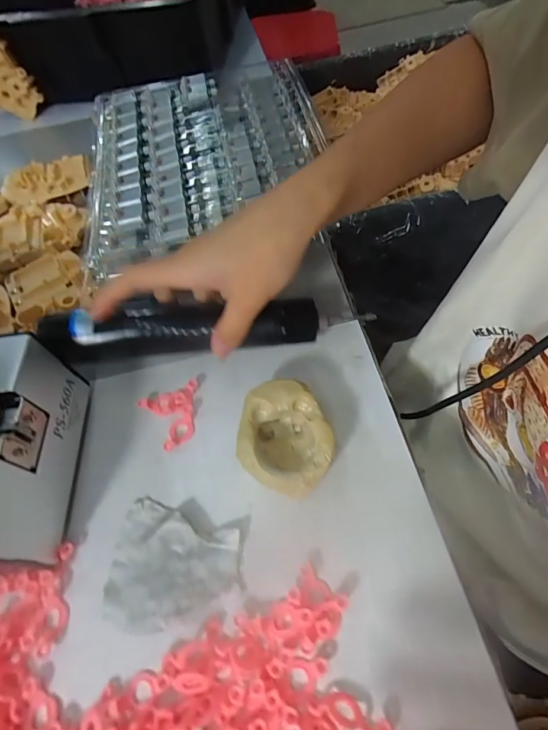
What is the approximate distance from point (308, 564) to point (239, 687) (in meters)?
0.066

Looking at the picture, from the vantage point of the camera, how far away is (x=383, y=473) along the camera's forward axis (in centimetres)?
26.5

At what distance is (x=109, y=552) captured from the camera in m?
0.254

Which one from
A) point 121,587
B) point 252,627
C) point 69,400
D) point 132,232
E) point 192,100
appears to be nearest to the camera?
point 252,627

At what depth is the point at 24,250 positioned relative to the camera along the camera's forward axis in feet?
1.233

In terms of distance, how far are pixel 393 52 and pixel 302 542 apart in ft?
2.734

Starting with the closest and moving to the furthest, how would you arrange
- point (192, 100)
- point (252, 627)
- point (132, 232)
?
point (252, 627)
point (132, 232)
point (192, 100)

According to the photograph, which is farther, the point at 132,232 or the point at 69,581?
the point at 132,232

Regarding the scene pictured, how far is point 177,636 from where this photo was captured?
0.230 m

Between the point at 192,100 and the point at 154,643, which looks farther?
the point at 192,100

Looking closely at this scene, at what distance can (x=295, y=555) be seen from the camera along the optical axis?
244 mm

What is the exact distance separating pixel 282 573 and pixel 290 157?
0.326m

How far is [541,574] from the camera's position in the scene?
29.5 centimetres

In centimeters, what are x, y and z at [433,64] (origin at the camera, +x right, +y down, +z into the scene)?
(11.2, -21.2, 27.1)

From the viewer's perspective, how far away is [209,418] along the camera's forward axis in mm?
291

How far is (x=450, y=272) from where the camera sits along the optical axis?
22.19 inches

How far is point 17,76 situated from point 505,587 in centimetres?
74.6

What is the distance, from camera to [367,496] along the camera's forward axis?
0.259 meters

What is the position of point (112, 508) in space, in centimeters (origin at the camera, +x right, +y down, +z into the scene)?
(-10.6, 9.3, 26.8)

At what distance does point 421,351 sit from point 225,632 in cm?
24.8

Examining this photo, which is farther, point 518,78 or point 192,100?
point 192,100

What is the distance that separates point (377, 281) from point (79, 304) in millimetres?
402

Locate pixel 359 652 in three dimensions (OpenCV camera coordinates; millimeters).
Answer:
(45, 150, 218)
